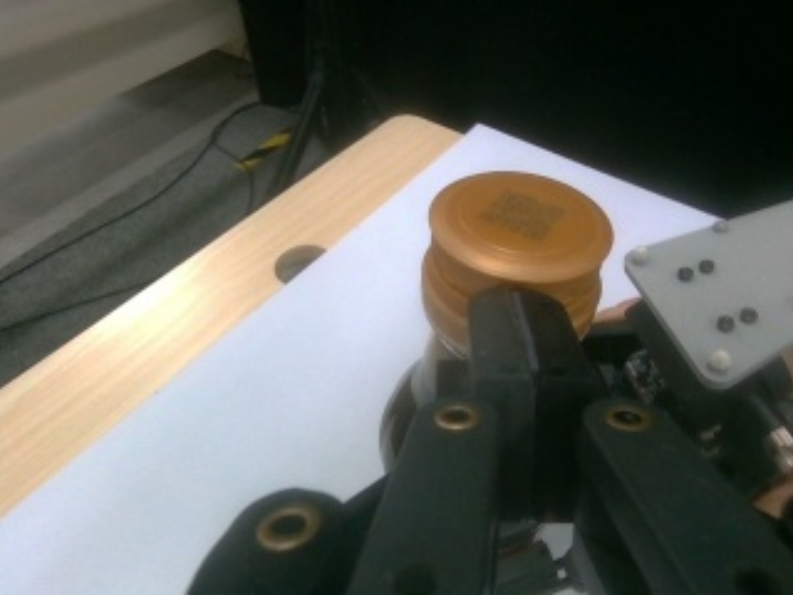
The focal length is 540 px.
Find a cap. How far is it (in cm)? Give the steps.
Pixel: (521, 229)
Edges: (422, 264), (600, 264)
Size in the image = 600 − 422 = 178 px
Real size ≈ 3.9 cm
Distance from the camera = focal length × real size ÷ size in the image = 540 × 3.9 ÷ 178 = 11.8 cm
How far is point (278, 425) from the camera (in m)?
0.343
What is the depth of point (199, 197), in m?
1.498
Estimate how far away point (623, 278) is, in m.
0.447
